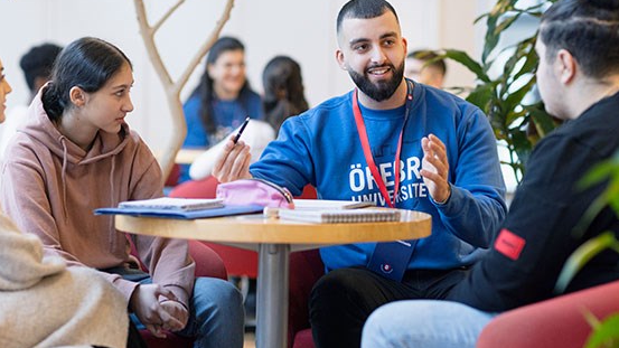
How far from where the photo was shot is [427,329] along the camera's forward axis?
2210 millimetres

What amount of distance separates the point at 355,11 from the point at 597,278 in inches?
48.2

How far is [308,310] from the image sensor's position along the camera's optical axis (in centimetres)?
295

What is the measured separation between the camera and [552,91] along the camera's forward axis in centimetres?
231

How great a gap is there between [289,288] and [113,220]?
0.50 meters

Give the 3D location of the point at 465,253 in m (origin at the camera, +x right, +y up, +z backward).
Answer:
(0.43, -0.22, -3.04)

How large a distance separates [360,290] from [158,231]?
623 millimetres

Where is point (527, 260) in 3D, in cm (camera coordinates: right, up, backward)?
(42, -17, -211)

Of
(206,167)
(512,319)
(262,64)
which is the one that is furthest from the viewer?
(262,64)

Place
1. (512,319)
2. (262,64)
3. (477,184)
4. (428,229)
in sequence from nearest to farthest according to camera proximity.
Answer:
(512,319), (428,229), (477,184), (262,64)

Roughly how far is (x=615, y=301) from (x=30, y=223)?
144cm

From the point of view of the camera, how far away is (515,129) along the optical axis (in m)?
3.84

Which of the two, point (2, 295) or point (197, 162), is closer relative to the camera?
point (2, 295)

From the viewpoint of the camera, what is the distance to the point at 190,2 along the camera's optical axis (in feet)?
24.6

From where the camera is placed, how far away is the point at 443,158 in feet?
8.69

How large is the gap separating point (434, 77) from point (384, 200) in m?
3.22

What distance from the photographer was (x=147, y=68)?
7338mm

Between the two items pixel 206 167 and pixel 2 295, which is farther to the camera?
pixel 206 167

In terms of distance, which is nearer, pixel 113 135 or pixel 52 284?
pixel 52 284

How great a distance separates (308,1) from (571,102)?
5.46 meters

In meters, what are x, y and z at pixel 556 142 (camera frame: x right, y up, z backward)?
(0.48, 0.06, -2.14)

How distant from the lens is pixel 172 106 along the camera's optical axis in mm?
3906

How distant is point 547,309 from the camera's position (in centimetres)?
199
